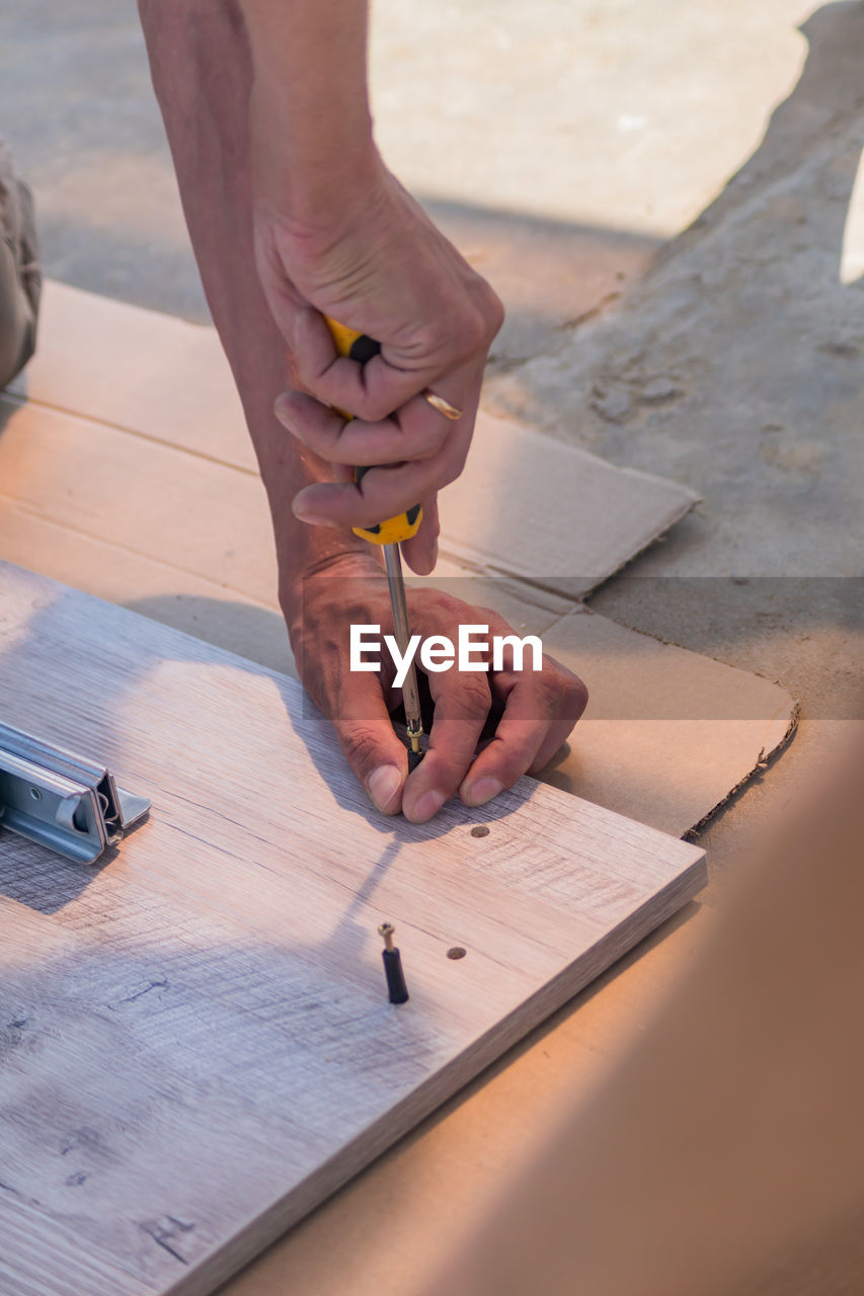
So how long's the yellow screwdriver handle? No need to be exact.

About 8 centimetres, I think.

